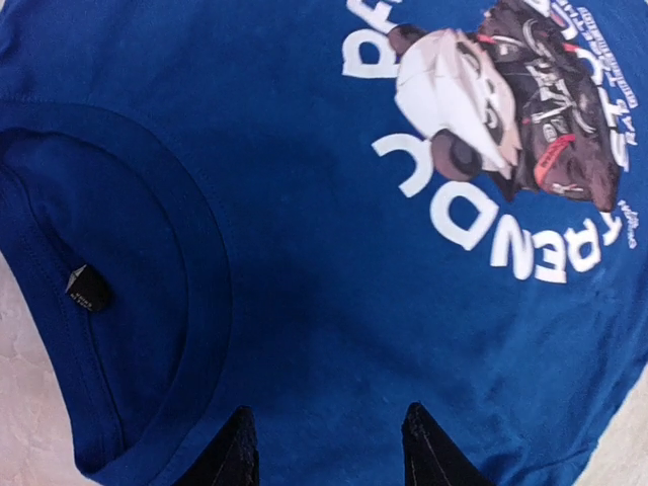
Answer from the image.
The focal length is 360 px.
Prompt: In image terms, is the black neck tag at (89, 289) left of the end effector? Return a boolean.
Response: True

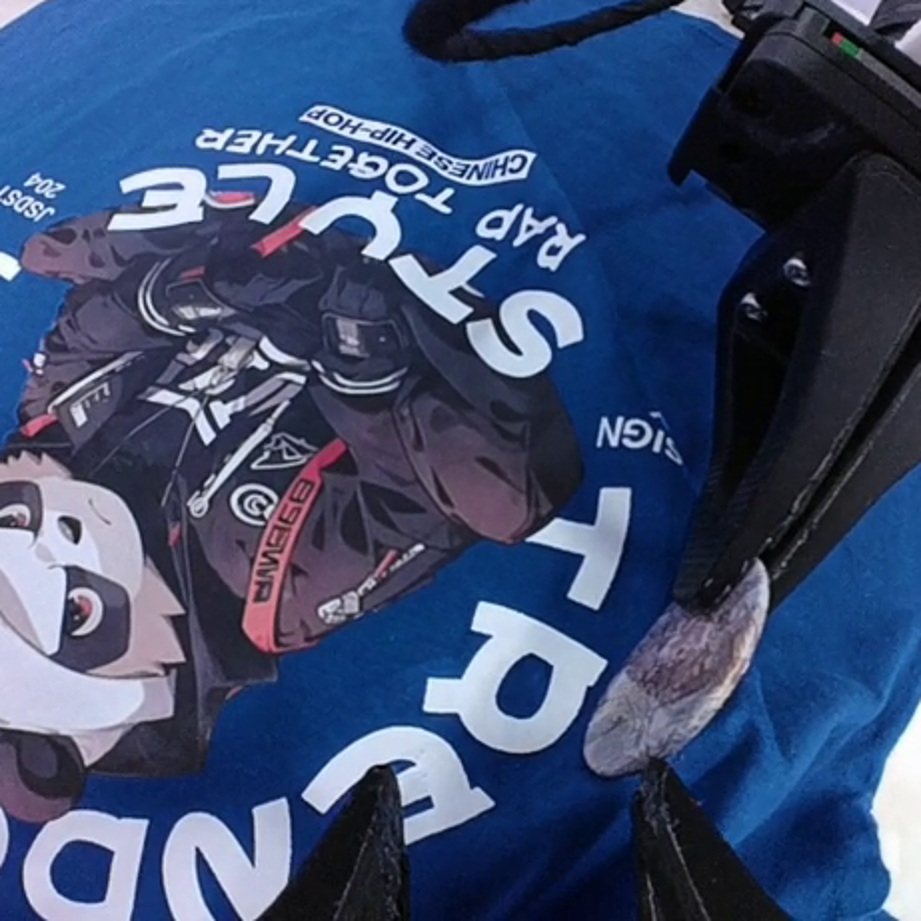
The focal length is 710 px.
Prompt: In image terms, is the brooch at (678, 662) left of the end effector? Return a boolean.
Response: False

